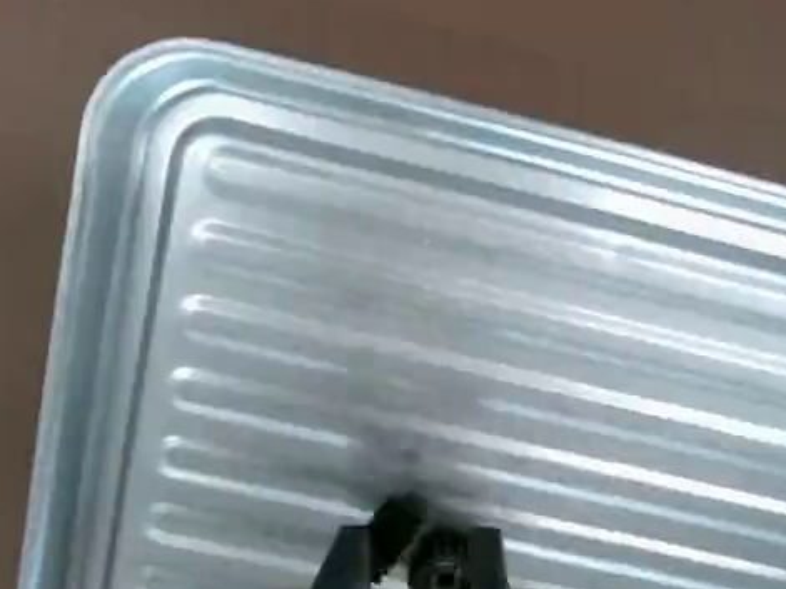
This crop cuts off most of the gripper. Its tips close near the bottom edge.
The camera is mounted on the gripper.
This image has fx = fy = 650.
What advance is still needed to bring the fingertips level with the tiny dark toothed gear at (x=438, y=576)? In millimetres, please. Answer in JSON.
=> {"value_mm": 19}
